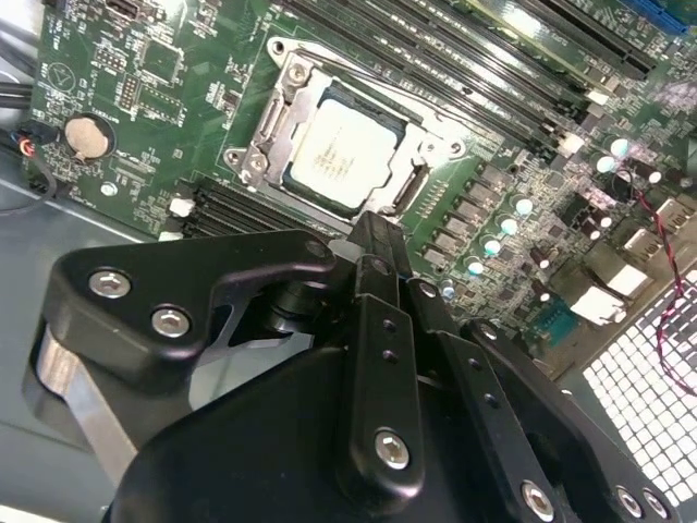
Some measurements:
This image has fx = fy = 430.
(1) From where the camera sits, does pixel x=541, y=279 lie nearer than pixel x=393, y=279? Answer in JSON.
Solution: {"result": false}
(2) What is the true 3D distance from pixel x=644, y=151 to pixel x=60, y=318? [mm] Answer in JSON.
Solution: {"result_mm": 247}
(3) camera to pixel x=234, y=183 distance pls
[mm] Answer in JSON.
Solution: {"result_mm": 225}
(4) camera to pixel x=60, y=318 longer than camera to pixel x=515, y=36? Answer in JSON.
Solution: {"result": false}
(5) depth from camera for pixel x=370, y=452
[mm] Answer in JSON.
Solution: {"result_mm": 61}
